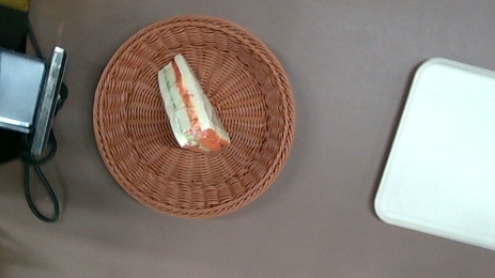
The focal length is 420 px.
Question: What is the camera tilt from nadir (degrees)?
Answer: 9 degrees

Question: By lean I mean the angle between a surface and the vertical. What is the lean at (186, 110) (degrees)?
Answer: 42 degrees

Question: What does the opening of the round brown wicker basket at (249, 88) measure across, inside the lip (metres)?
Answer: 0.273 meters

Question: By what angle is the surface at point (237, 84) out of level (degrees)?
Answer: 2 degrees

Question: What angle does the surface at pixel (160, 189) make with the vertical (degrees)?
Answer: 41 degrees

